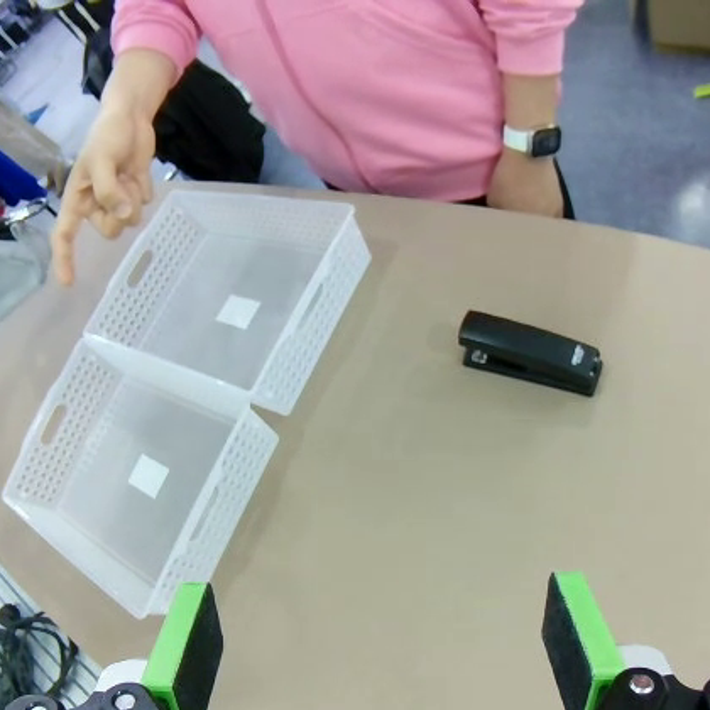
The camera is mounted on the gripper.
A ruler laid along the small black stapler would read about 0.12 m.
